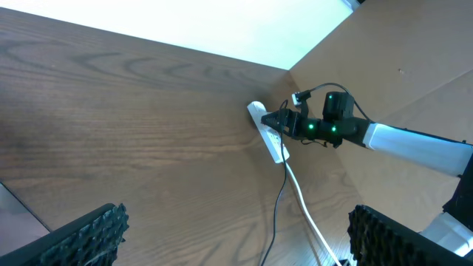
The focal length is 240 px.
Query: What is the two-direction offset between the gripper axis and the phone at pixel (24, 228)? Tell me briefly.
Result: Go 27.4 centimetres to the left and 17.1 centimetres down.
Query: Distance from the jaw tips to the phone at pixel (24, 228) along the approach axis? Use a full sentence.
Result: The along-axis distance from the fingertips to the phone at pixel (24, 228) works out to 14.8 centimetres.
